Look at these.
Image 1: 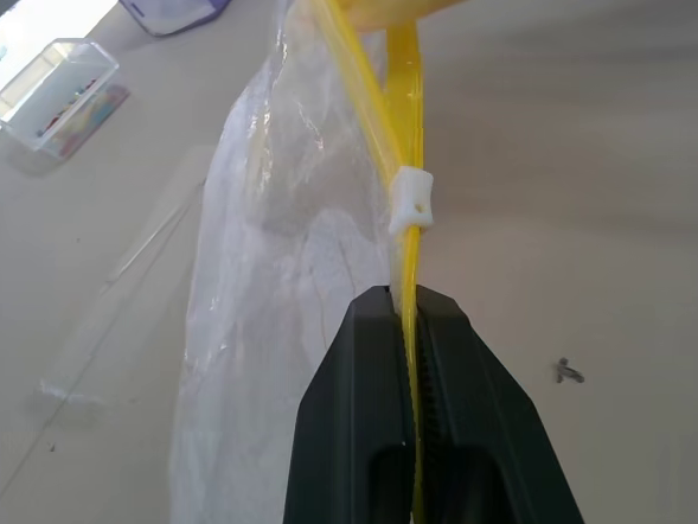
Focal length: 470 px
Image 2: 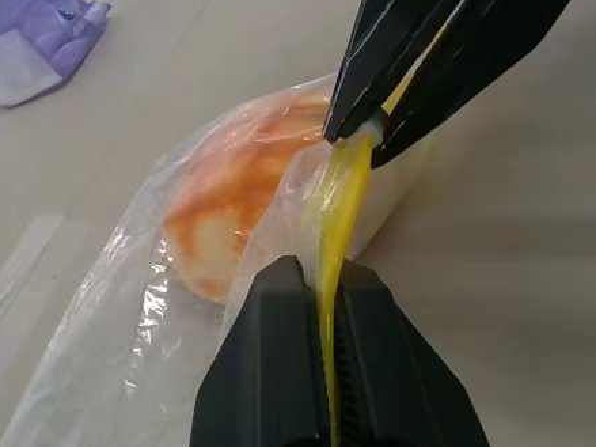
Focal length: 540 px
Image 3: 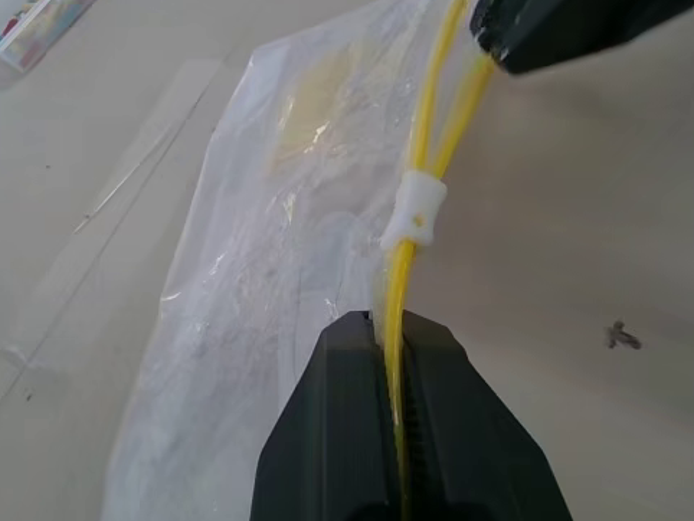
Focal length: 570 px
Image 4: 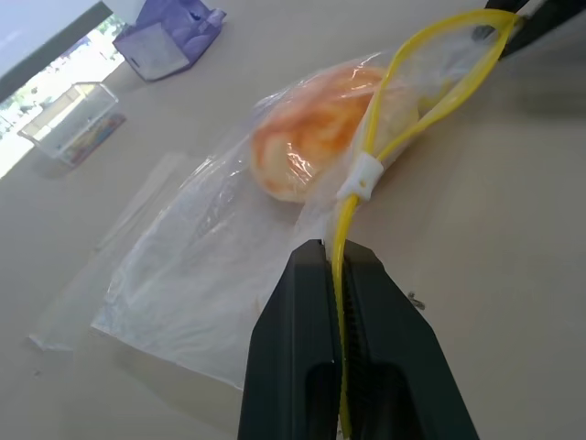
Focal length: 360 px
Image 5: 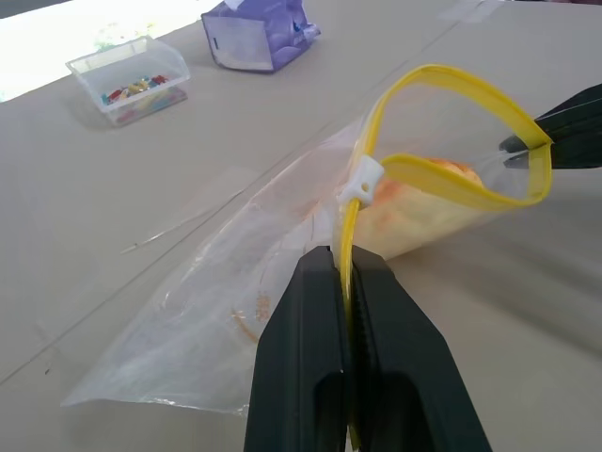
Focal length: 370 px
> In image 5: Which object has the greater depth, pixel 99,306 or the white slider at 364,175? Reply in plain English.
Pixel 99,306 is further.
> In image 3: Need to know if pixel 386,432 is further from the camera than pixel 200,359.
no
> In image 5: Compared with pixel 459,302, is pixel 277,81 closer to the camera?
no
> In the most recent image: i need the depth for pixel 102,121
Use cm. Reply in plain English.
The depth is 38.7 centimetres.
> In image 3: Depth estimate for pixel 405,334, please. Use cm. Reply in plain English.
8.0 centimetres.
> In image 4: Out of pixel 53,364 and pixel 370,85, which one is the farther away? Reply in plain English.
Probably pixel 53,364.
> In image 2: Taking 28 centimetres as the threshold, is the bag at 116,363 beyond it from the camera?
no
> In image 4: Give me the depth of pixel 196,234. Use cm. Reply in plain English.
21.6 centimetres or so.
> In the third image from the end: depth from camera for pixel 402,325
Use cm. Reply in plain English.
Looks like 8.1 centimetres.
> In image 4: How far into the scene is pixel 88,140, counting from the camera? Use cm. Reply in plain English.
Somewhere near 40.1 centimetres.
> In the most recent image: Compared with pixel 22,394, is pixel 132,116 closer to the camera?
no
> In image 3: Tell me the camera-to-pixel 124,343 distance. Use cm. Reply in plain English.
Roughly 21.7 centimetres.
